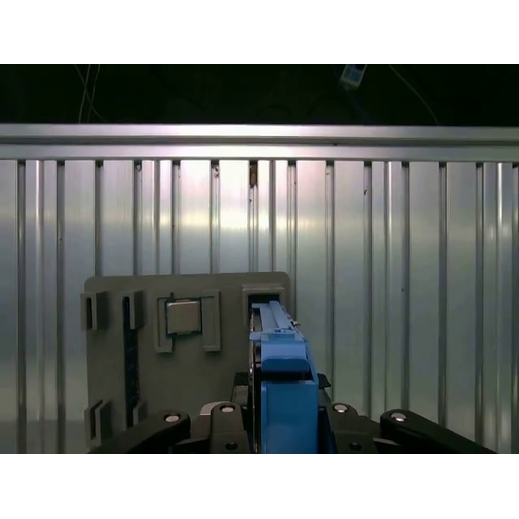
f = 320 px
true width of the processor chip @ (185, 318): 1.3 inches.
